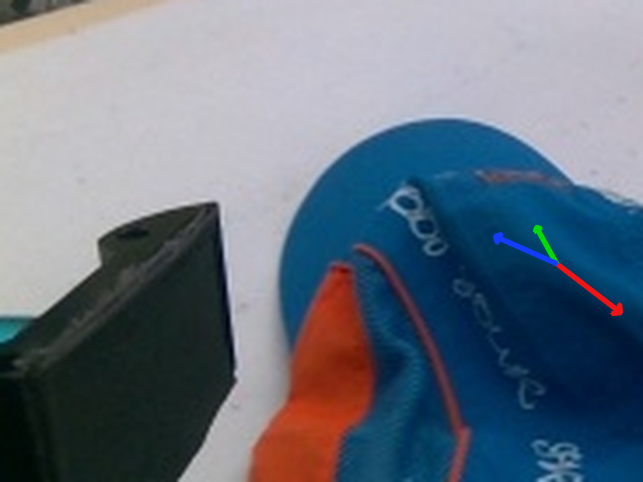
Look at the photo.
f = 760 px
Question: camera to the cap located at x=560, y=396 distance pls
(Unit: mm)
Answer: 188mm.

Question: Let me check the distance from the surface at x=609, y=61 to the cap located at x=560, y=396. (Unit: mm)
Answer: 336mm.

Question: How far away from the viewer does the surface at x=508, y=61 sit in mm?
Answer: 458mm.

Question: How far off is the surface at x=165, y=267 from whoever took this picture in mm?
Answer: 83mm.

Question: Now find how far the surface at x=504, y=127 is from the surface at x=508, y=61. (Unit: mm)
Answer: 79mm.

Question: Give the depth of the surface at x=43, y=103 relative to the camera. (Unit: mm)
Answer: 420mm.

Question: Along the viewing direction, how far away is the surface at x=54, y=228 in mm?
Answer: 345mm.

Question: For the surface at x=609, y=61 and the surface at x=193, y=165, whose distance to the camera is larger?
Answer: The surface at x=609, y=61.

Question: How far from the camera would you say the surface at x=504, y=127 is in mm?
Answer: 400mm.

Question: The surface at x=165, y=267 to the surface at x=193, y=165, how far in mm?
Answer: 298mm.

